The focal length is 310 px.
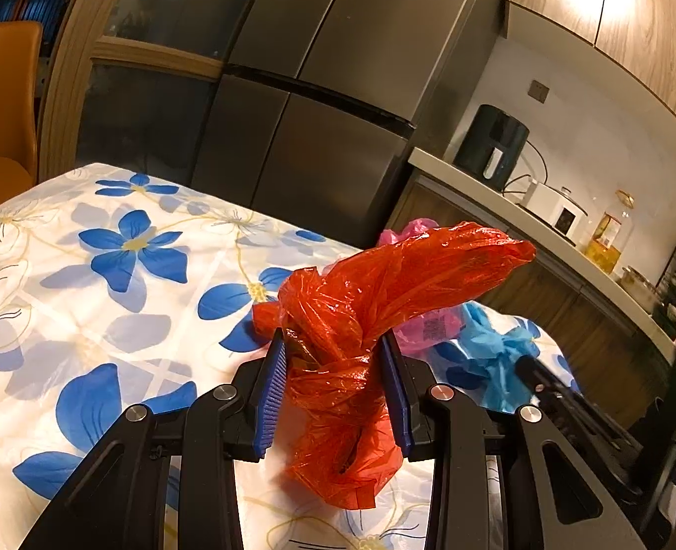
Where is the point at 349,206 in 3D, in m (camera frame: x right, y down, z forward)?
(0.030, -0.176, 0.770)

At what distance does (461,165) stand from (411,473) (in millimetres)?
1081

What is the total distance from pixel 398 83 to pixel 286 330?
712 mm

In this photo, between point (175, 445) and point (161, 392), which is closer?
point (175, 445)

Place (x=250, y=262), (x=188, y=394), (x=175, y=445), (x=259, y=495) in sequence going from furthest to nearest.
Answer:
(x=250, y=262) > (x=188, y=394) > (x=259, y=495) > (x=175, y=445)

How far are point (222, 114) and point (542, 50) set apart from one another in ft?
4.45

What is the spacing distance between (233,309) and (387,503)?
0.15 metres

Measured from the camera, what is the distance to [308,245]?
0.34 metres

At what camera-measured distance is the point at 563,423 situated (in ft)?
0.34

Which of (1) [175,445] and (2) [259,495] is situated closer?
(1) [175,445]

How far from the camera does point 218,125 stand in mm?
892

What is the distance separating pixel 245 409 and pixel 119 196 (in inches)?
11.20

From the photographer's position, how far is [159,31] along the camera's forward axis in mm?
594

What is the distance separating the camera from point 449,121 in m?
0.95

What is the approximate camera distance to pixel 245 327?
0.621 ft

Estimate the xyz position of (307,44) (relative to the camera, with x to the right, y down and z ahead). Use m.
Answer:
(-0.085, -0.646, 0.669)

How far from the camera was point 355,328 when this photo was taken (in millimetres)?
108

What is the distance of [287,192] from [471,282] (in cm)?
79.5

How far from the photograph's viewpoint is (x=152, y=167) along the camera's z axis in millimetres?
929

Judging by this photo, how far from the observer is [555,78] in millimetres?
867

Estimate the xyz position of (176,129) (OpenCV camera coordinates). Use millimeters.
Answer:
(-599, -533, 908)

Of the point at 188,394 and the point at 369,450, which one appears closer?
the point at 369,450

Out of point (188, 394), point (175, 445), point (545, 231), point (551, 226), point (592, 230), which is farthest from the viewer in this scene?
point (592, 230)
